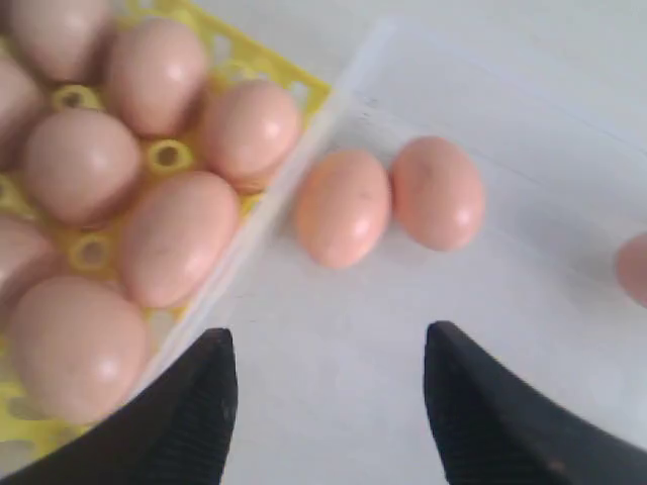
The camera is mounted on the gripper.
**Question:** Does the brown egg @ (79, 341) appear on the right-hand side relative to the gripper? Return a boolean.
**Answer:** false

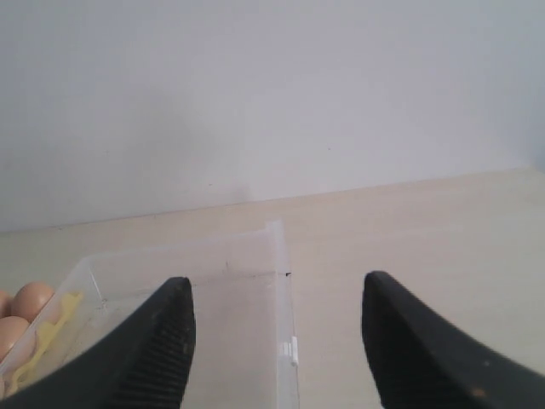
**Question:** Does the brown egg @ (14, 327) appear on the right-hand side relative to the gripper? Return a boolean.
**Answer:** false

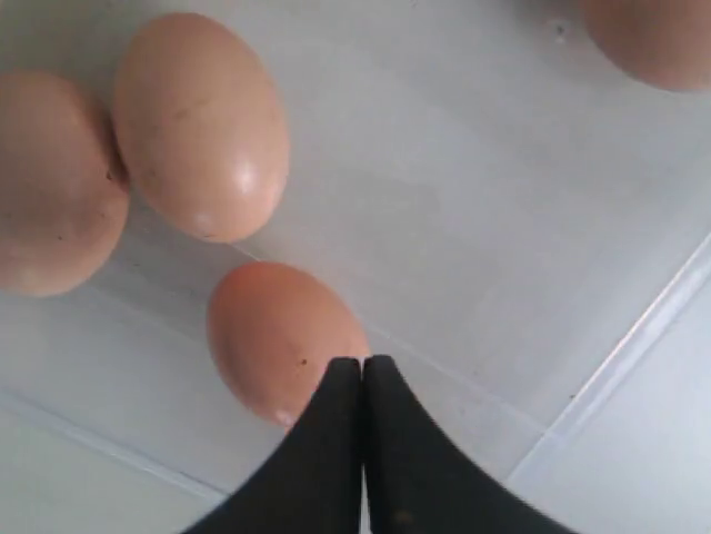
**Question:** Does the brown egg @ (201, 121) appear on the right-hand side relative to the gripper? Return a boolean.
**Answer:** false

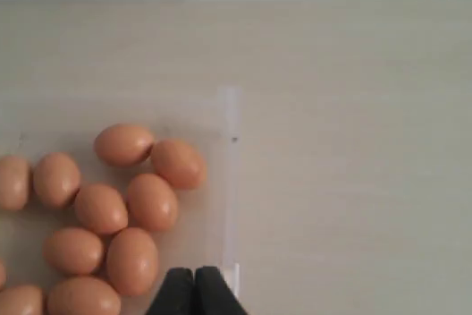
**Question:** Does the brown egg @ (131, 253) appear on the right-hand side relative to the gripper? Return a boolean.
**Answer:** false

